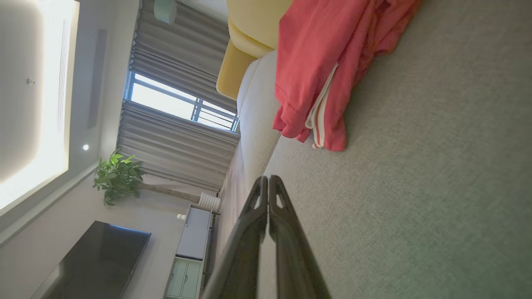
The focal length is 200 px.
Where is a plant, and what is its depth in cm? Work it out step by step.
Pixel: (119, 176)
Endpoints: (111, 205), (125, 156)
Span in the image = √((125 - 111)² + (205 - 156)²) = 51 px
True span ≈ 78.3 cm
Depth = focal length · true span / span in the image = 200 · 78.3 / 51 = 307.1 cm
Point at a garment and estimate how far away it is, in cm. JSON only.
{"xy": [320, 70], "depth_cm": 18.8}
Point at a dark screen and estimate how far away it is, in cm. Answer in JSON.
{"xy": [99, 261], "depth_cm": 218.0}
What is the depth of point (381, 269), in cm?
14.0
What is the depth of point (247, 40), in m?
1.48
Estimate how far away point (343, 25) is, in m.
0.17
